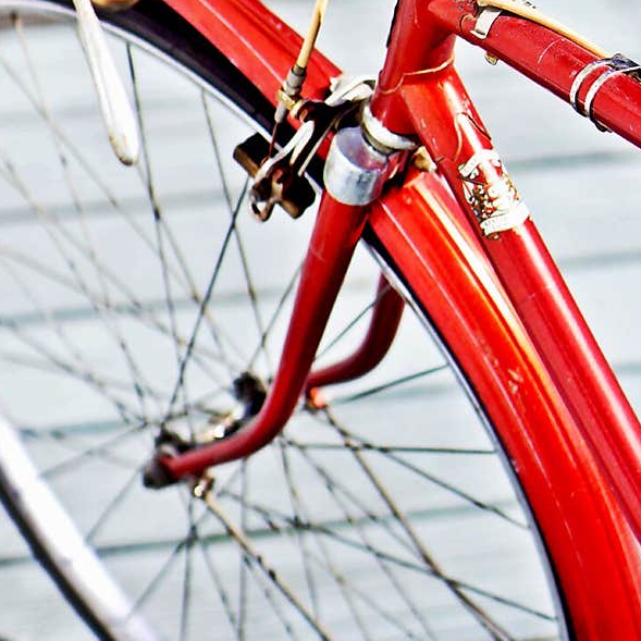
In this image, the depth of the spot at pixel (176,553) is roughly one hundred seventy-two centimetres.
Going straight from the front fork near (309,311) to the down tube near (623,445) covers twenty-six centimetres.
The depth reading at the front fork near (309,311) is one hundred thirty-four centimetres.
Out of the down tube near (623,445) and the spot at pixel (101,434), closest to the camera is the down tube near (623,445).
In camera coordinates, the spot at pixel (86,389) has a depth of one hundred eighty-five centimetres.
